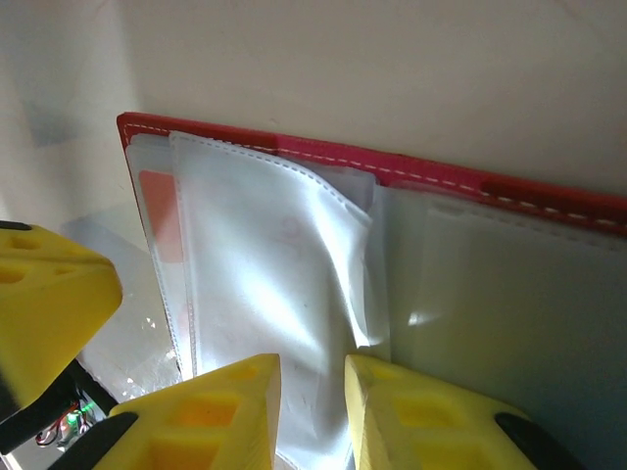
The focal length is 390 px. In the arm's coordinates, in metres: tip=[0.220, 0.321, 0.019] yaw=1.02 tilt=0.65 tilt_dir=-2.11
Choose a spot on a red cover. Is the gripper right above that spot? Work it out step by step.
Red cover: at (602, 212)
Spot straight below the gripper: (320, 369)
Offset right in the image ≈ 0.042 m
Offset up in the image ≈ 0.053 m
Image right, in the arm's axes = (cos(yaw), sin(yaw)) = (cos(1.02), sin(1.02)) = (0.523, 0.852)
Image up, in the arm's axes = (-sin(yaw), cos(yaw)) = (-0.852, 0.523)
Move = offset right × image right + offset up × image up = 0.042 × (0.523, 0.852) + 0.053 × (-0.852, 0.523) = (-0.023, 0.064) m
Goal = tip + move = (0.220, 0.321) + (-0.023, 0.064) = (0.197, 0.385) m
Distance to move = √((-0.023)² + 0.064²) = 0.068 m
Lined up (within 0.02 m)? 0.068 ≥ 0.02, so no
